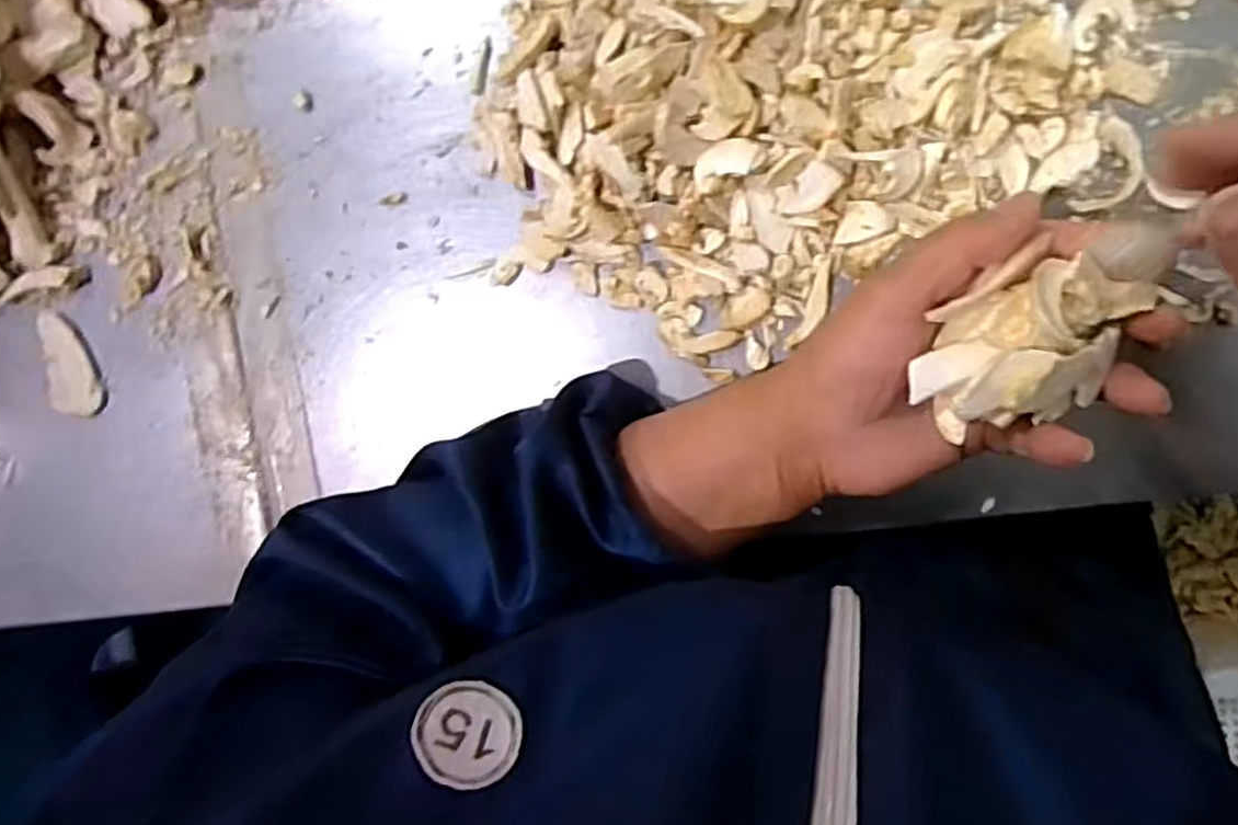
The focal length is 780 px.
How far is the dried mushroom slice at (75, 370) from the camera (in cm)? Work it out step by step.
Endpoints: (60, 312), (81, 418)
Physical size ≈ 5.6 cm
Size in the image = √((81 − 60)² + (418 − 312)²) = 108 px
Distance from the camera = focal length × physical size ÷ size in the image = 780 × 5.6 ÷ 108 = 40.4 cm
